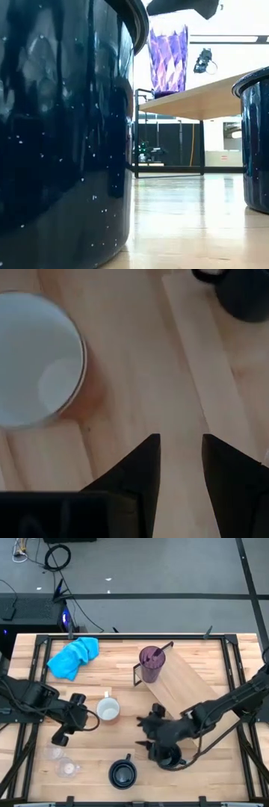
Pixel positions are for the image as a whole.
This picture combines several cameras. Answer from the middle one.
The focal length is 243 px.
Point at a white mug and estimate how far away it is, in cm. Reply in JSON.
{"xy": [13, 359], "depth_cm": 16.4}
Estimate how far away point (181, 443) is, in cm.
26.9
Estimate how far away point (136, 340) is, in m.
0.280
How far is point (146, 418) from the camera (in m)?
0.270
